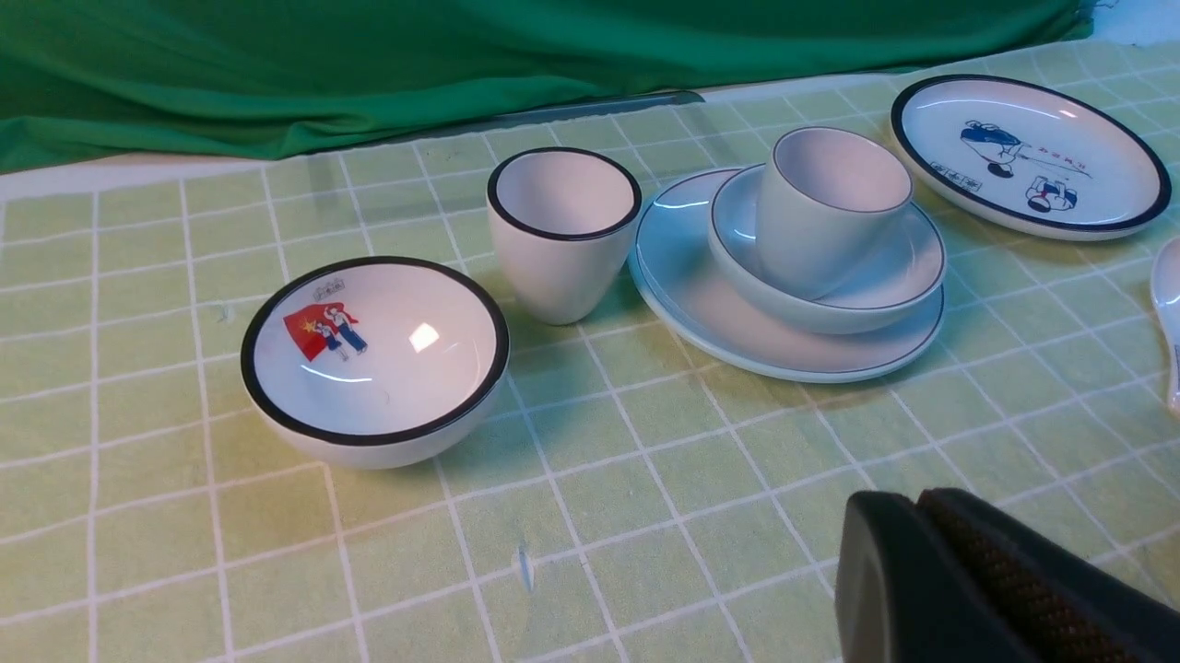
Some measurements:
[INFO] the bowl @ (374, 343) distance to camera: 41 centimetres
[INFO] the cup @ (563, 194) grasp width: 7 centimetres
[INFO] the bowl @ (374, 343) measured width: 11 centimetres
[INFO] true distance the bowl @ (374, 343) to the cup @ (563, 194): 12 centimetres
